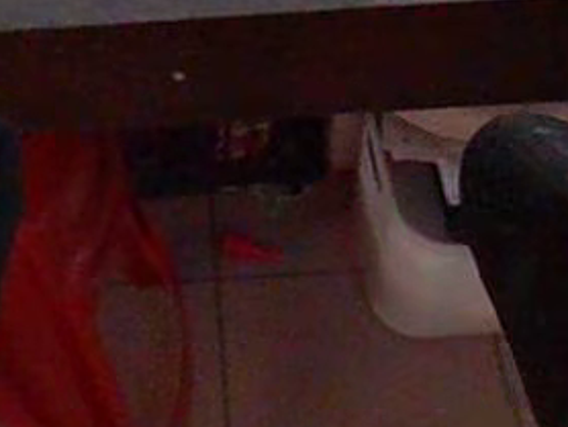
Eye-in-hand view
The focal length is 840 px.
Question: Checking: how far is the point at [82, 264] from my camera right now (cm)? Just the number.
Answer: 47.8

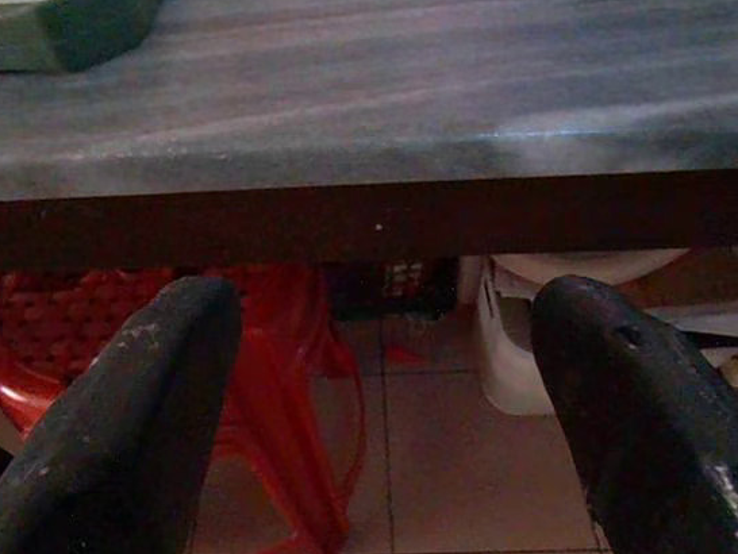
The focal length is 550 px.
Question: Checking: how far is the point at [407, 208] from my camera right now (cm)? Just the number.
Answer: 19.3

